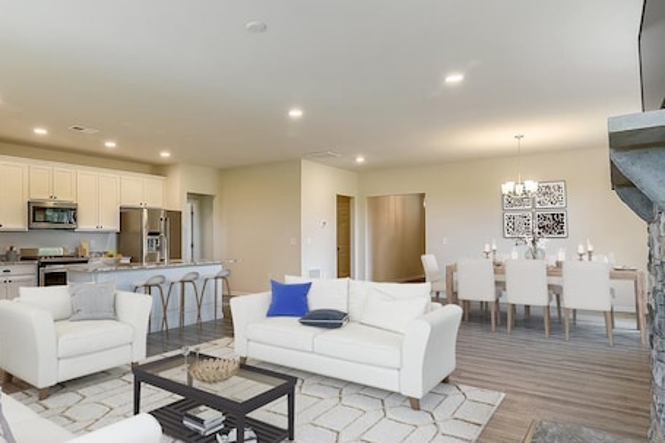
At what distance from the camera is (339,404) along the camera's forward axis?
3.42m

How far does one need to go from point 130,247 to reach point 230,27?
5.61 metres

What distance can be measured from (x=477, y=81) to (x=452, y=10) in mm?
1454

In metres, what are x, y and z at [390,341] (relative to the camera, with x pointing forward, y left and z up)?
(3.57, -0.43, -0.92)

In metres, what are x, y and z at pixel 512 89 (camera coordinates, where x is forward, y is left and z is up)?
(4.56, -1.71, 1.28)

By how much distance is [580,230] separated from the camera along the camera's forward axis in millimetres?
7939

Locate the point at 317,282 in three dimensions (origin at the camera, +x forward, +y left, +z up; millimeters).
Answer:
(4506, 164, -607)

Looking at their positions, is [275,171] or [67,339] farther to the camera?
[275,171]

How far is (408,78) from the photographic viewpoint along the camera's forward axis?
13.5 ft

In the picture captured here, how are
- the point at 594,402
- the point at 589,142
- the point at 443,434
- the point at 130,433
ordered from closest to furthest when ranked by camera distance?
the point at 130,433
the point at 443,434
the point at 594,402
the point at 589,142

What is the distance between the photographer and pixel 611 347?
5.37 metres

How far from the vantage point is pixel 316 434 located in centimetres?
289

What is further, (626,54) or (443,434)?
(626,54)

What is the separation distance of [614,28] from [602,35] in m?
0.11

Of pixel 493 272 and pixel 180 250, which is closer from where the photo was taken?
pixel 493 272

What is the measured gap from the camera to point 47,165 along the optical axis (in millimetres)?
6518

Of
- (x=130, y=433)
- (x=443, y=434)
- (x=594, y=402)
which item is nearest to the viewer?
(x=130, y=433)

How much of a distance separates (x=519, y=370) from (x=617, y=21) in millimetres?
2975

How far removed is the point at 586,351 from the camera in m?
5.18

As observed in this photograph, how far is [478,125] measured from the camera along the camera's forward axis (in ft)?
19.5

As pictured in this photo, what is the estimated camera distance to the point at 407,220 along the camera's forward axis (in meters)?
12.3

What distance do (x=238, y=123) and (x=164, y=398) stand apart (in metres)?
3.42

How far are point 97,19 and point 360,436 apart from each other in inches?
125
